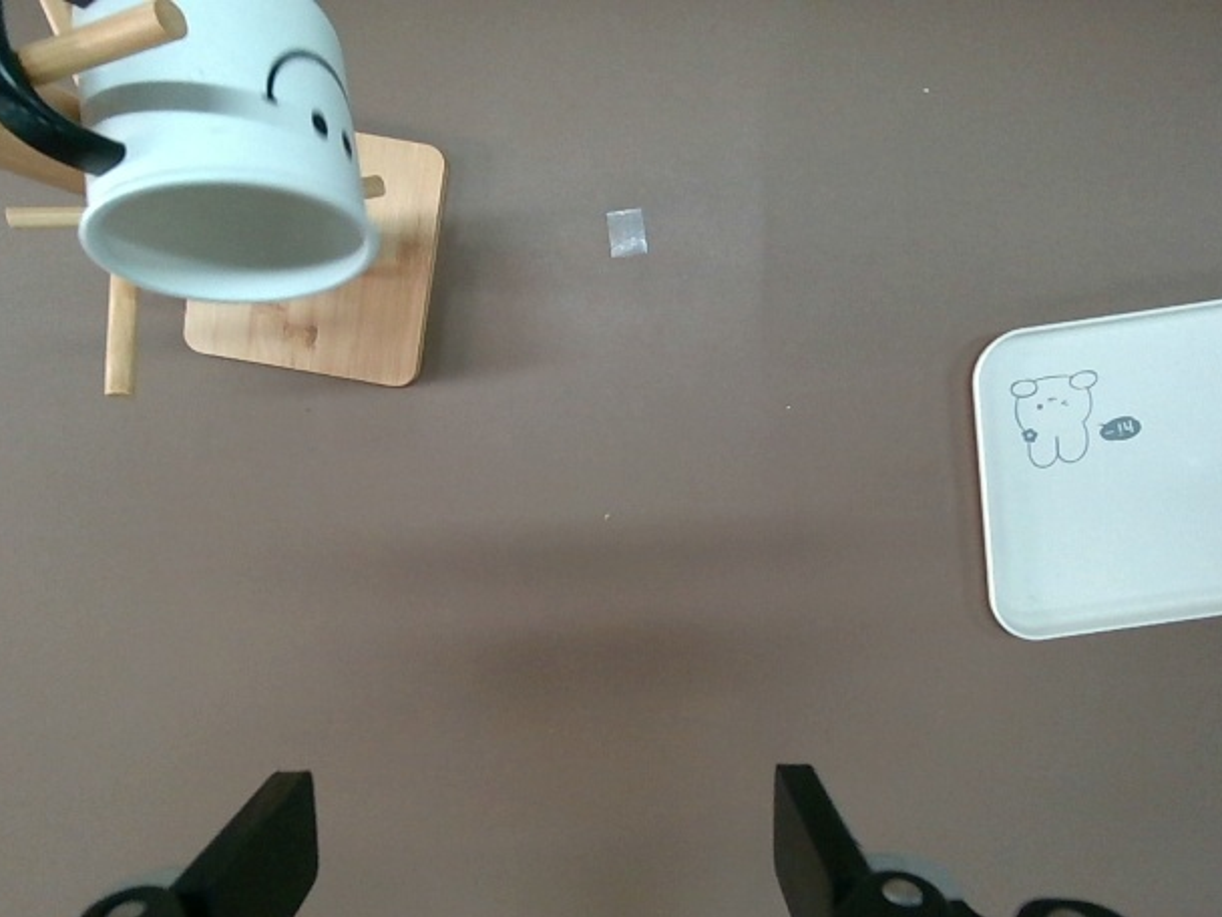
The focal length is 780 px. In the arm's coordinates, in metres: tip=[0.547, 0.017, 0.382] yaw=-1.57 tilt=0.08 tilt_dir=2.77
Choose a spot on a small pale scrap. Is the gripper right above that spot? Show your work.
Small pale scrap: at (626, 226)
Going straight down, the gripper lands at: (600, 492)
Error right in the image ~ 0.021 m
Error up in the image ~ 0.180 m
Image right, in the arm's axes = (cos(yaw), sin(yaw)) = (cos(-1.57), sin(-1.57)) = (0.001, -1.000)
Image up, in the arm's axes = (-sin(yaw), cos(yaw)) = (1.000, 0.001)
Move = error right * image right + error up * image up = 0.021 * (0.001, -1.000) + 0.180 * (1.000, 0.001) = (0.180, -0.021) m
New position = tip + move = (0.547, 0.017) + (0.180, -0.021) = (0.727, -0.004) m
Length of the move = sqrt(0.180**2 + (-0.021)**2) = 0.181 m
Lined up (within 0.02 m)? 0.181 >= 0.02, so no
